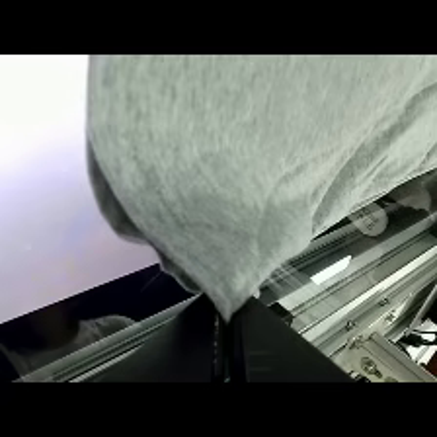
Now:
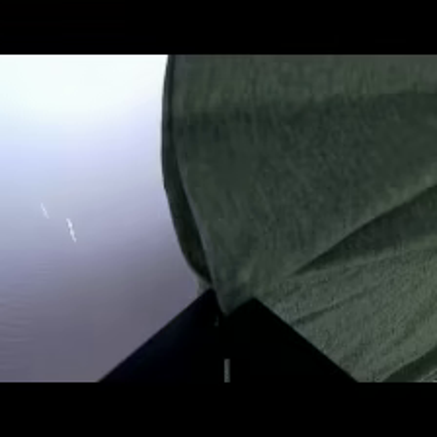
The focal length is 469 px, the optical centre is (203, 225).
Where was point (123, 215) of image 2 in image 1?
out of view
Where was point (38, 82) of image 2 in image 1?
out of view
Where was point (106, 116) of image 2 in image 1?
out of view
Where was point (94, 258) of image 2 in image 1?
out of view
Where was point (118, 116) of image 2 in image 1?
out of view
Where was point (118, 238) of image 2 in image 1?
out of view
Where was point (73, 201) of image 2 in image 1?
out of view
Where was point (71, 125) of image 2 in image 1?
out of view
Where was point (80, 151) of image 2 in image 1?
out of view
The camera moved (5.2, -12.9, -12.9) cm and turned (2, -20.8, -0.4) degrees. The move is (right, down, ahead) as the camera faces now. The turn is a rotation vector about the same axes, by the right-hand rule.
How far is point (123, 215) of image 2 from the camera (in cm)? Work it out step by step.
In image 1: out of view, so can't triangulate
Depth: about 22.4 cm
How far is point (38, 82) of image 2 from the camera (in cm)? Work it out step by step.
In image 1: out of view, so can't triangulate
Depth: about 18.1 cm
